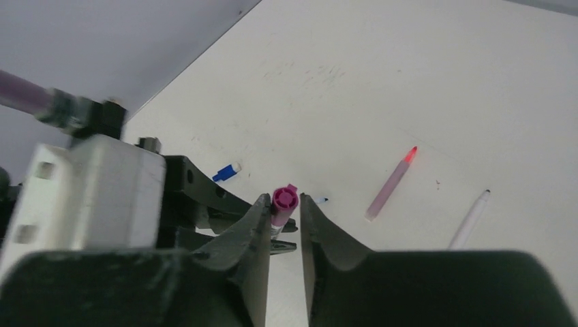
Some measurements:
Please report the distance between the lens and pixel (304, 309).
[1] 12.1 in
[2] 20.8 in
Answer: 1
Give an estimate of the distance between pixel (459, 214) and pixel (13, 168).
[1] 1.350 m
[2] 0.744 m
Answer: 2
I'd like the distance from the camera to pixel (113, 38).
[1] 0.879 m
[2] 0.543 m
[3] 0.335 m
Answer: 2
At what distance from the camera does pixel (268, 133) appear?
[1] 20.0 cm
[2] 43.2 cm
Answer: 2
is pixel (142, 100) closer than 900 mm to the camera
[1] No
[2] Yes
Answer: 2
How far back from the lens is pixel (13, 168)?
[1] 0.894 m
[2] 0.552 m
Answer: 2
